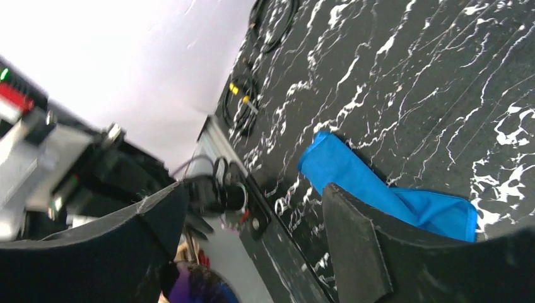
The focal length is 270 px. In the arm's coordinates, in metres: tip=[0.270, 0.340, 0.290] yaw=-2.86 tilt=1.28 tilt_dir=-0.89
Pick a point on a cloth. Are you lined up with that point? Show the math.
Cloth: pixel (441, 213)
Where the gripper would land if it went straight down: (438, 197)
Gap right in the image ≈ -0.002 m
Gap up in the image ≈ -0.016 m
Image right, in the arm's axes = (cos(yaw), sin(yaw)) = (cos(-2.86), sin(-2.86)) = (-0.961, -0.278)
Image up, in the arm's axes = (-sin(yaw), cos(yaw)) = (0.278, -0.961)
Move = gap right · image right + gap up · image up = -0.002 · (-0.961, -0.278) + (-0.016) · (0.278, -0.961) = (-0.003, 0.016) m
Target = tip + move = (0.270, 0.340) + (-0.003, 0.016) = (0.267, 0.356) m
Distance to move = √((-0.003)² + 0.016²) = 0.016 m
Lined up (within 0.02 m)? 0.016 < 0.02, so yes
